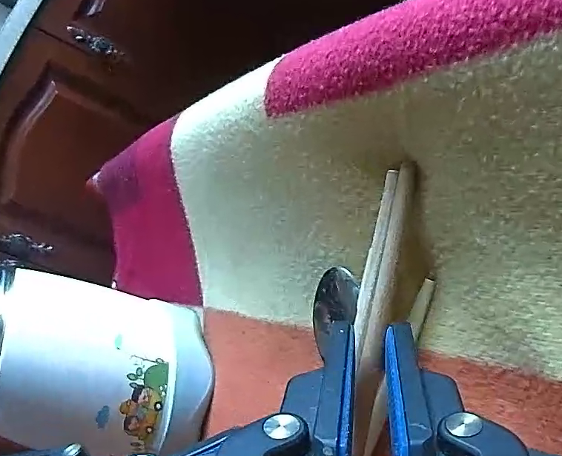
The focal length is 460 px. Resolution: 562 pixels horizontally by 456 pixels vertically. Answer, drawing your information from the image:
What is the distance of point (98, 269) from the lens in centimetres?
82.4

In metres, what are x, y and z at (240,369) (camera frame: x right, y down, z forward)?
(-0.021, 0.068, 0.215)

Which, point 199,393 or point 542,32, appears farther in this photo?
point 199,393

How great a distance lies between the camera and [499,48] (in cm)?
8.9

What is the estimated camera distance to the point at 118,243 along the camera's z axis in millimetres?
390

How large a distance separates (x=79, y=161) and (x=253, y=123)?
2.398 ft

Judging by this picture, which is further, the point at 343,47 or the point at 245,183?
the point at 245,183

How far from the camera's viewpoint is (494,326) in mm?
112

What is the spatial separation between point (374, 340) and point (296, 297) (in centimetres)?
6.5

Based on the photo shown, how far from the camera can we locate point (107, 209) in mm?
410

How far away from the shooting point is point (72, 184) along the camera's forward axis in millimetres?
792

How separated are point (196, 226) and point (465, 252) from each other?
6.16 inches

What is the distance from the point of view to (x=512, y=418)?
0.341ft

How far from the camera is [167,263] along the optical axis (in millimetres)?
291

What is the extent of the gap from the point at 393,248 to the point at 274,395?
9.5 centimetres

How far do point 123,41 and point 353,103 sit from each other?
84.8cm

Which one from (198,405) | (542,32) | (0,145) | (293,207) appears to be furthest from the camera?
(0,145)

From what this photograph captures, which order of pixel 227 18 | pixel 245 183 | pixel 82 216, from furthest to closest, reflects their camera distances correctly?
pixel 227 18 > pixel 82 216 > pixel 245 183

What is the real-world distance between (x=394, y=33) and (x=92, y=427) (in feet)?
0.689

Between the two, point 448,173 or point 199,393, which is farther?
point 199,393

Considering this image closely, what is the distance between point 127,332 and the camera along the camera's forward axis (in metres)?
0.219

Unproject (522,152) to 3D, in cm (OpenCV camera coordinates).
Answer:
(5.5, -1.8, 9.4)

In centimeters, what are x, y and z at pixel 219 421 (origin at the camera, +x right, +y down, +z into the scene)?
(-3.4, 9.7, 21.6)
